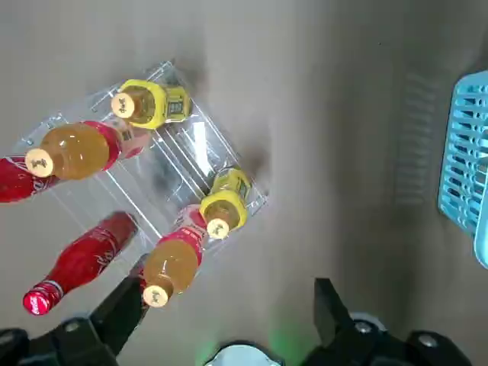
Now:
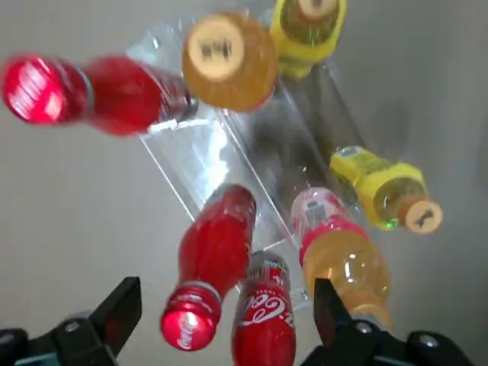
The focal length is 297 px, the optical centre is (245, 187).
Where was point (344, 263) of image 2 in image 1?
[163, 261]
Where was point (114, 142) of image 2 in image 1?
hidden
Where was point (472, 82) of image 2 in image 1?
[311, 113]
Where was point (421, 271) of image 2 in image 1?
[302, 256]
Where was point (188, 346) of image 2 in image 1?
[38, 312]
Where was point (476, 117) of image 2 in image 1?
[320, 138]
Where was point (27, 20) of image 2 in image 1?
out of view
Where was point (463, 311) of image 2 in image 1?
[340, 284]
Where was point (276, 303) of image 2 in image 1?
hidden
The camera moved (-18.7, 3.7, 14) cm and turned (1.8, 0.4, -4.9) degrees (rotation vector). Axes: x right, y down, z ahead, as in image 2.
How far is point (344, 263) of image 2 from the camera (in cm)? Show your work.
Match in image 1: (163, 261)
Lens distortion: small
Corrected for the turn = (163, 261) rotated by (-1.8, -0.4, 4.9) degrees = (154, 264)
Disparity in x = 154 - 344 = -190 px
Pixels from centre = 154 - 245 = -91 px
Depth = (focal length × move right - pixels from centre × move ahead) / disparity = (297 × (-18.7) - (-91) × 14) / (-190) = (-5553.9 - (-1274)) / (-190) = -4279.9 / (-190) = 22.5 cm
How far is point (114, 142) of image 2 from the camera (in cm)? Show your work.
Match in image 1: hidden, so can't triangulate
Estimated depth ≈ 46.6 cm
